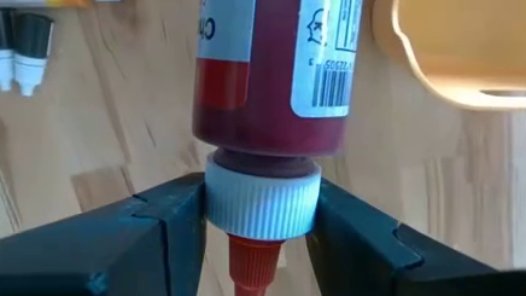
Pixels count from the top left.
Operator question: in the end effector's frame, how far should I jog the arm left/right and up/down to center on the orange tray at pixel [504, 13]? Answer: right 6.3 in, then up 1.4 in
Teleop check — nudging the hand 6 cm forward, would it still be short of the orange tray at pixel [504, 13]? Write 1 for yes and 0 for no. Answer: 1
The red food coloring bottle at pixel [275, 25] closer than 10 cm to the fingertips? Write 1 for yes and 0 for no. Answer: 1
